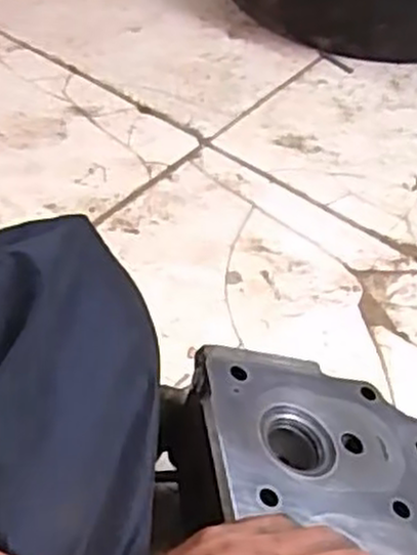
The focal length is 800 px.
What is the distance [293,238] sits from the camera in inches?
31.09

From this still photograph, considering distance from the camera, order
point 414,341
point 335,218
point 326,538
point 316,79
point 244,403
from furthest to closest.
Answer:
point 316,79 > point 335,218 > point 414,341 > point 244,403 > point 326,538

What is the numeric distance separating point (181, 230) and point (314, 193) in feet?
0.500

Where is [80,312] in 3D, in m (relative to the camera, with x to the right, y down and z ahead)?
(-0.066, 0.018, 0.416)

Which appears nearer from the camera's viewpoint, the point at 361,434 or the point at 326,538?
the point at 326,538

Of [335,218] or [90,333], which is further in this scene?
[335,218]

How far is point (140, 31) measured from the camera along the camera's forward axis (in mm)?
1034

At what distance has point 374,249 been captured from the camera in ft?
2.568

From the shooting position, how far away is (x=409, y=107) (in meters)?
0.932

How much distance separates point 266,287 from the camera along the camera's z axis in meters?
0.743

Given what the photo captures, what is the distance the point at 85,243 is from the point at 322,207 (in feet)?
1.419

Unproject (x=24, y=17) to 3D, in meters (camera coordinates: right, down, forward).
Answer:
(-0.239, -0.338, 1.042)

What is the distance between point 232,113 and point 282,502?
0.577 metres

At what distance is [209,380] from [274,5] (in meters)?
0.635

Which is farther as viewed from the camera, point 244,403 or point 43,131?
point 43,131

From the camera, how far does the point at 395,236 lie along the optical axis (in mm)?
802

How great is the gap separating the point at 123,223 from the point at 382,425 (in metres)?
0.376

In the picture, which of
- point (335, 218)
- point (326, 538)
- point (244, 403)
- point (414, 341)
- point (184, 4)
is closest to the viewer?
point (326, 538)

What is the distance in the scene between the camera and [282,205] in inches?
32.49

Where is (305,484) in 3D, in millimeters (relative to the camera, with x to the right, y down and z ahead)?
(55, 117, 451)

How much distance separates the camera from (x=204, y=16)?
1068 millimetres

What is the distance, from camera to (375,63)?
0.990 metres
